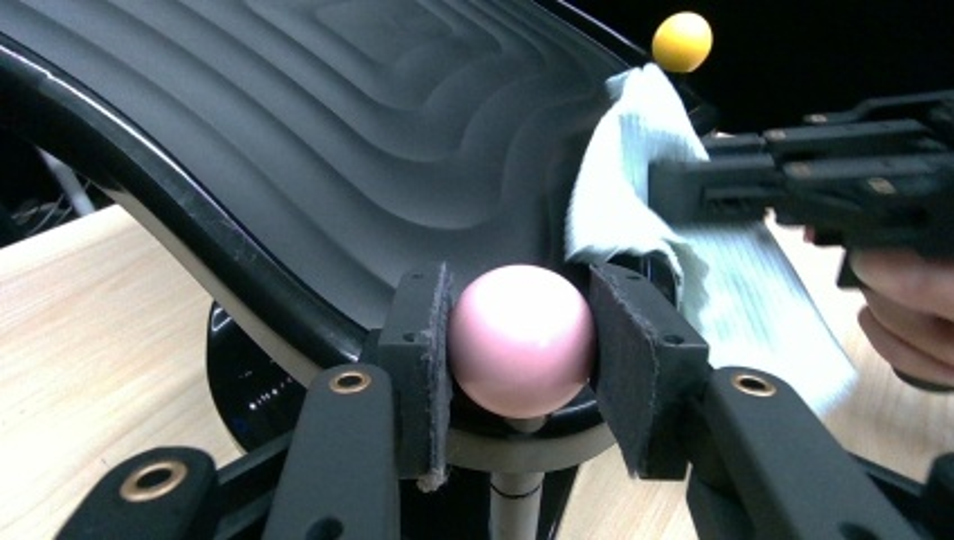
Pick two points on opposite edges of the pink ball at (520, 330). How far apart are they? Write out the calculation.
Physical size ≈ 2.7 cm
Opposite edges: (520, 266), (520, 417)
Size in the image = 417 - 266 = 151 px
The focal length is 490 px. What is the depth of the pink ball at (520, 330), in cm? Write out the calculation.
Depth = focal length * physical size / size in the image = 490 * 2.7 / 151 = 8.8 cm
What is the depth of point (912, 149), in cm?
16.6
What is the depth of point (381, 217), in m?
0.15
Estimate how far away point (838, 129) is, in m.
0.18
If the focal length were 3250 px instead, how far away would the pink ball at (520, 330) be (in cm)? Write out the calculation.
Depth = focal length * physical size / size in the image = 3250 * 2.7 / 151 = 58.1 cm
